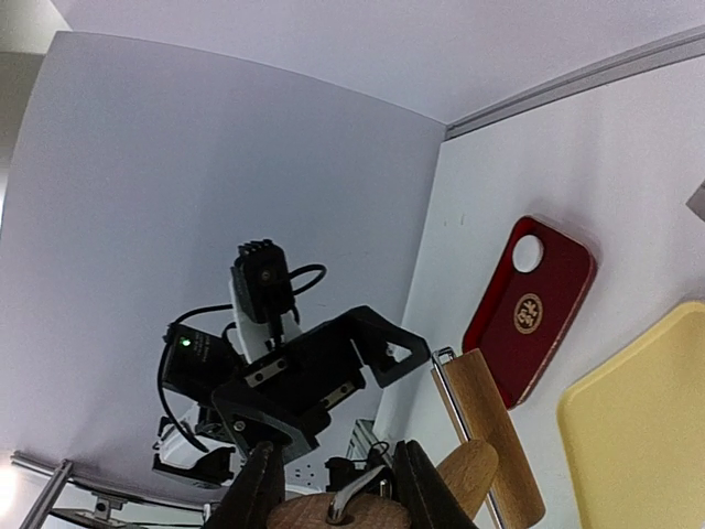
the spot at (160, 330) camera depth (mm) ... 739
the spot at (538, 252) depth value (mm) ... 477
Distance (the spot at (289, 136), the spot at (587, 409)) (mm) ... 727
the spot at (123, 31) vs the spot at (587, 409) nearer ... spot at (587, 409)
the spot at (289, 136) camera distance (mm) ... 775
the spot at (338, 233) depth estimate (mm) ... 822
the spot at (215, 216) distance to camera (mm) ... 752
